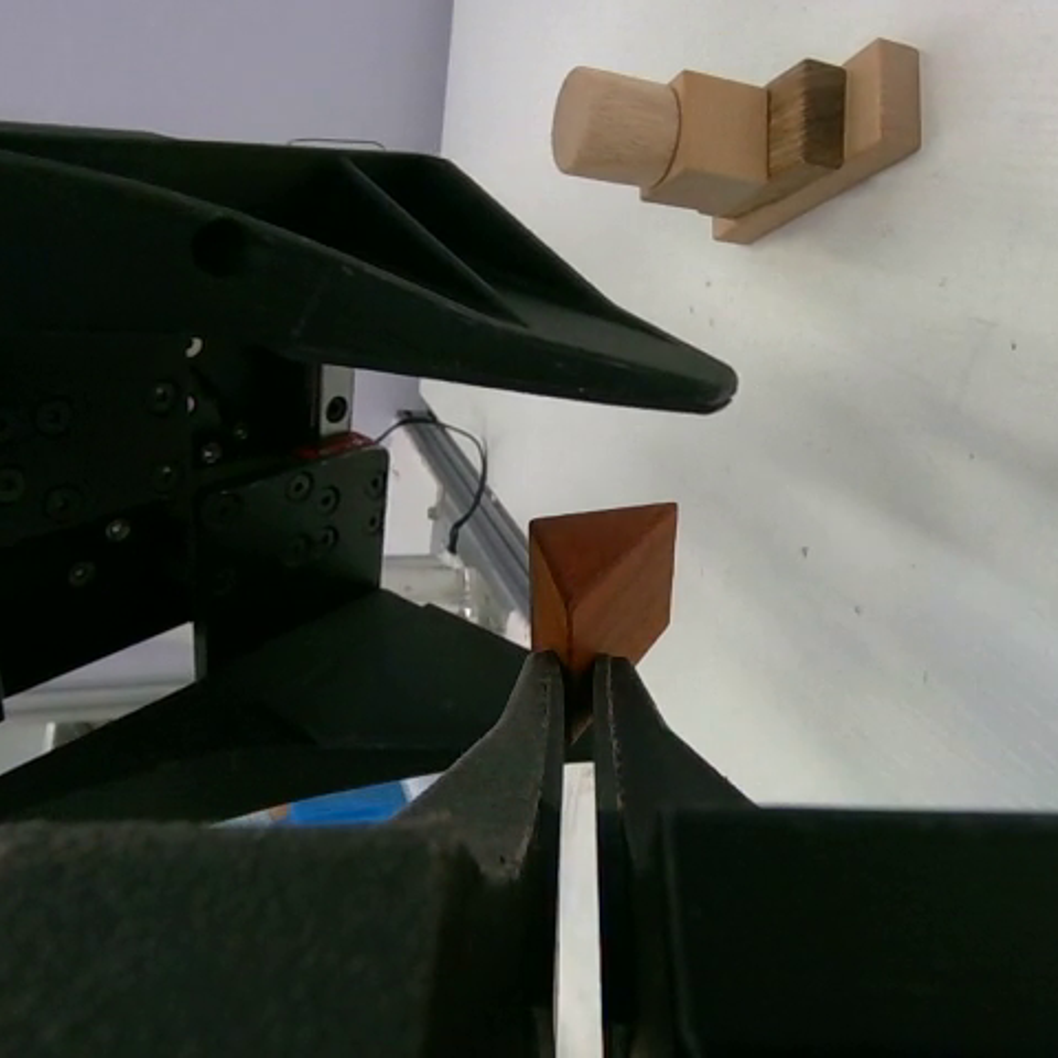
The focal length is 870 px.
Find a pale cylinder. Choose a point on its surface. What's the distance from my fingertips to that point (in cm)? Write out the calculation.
Where the fingertips would meet: at (587, 647), depth ≈ 14.9 cm
Pale cylinder: at (613, 120), depth ≈ 24.4 cm
Ahead = object depth − fingertip depth = 24.4 − 14.9 = 9.5 cm
Right of the fingertips ≈ 0.7 cm
Down from the fingertips ≈ -13.8 cm
Straight-line distance = √(ahead² + right² + down²) = √(9.5² + 0.7² + (-13.8)²) = 16.8 cm
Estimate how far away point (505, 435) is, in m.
0.589
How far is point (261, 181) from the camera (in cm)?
13.2
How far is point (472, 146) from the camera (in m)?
0.669
